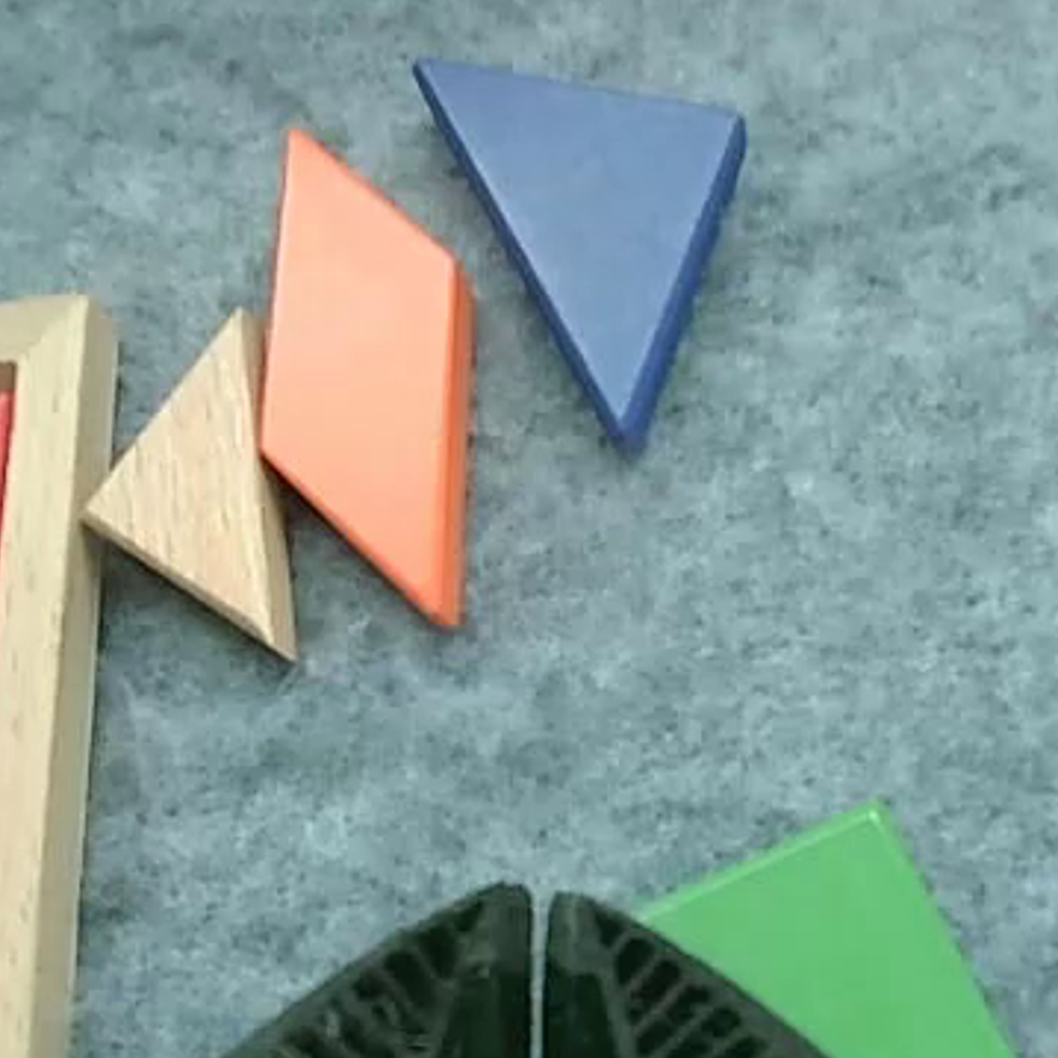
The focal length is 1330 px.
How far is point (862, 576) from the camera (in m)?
0.159
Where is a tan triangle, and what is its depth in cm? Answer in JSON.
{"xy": [187, 502], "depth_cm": 16.6}
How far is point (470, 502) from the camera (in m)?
0.170
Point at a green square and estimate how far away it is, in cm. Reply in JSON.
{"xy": [823, 923], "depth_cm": 13.9}
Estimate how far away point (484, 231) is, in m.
0.183
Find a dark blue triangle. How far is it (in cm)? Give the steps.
Pixel: (605, 187)
Opposite edges: (518, 262), (743, 139)
Apparent size = √((743 − 518)² + (262 − 139)²) = 256 px
Physical size ≈ 3.3 cm
Depth = focal length × physical size / apparent size = 1330 × 3.3 / 256 = 17.1 cm
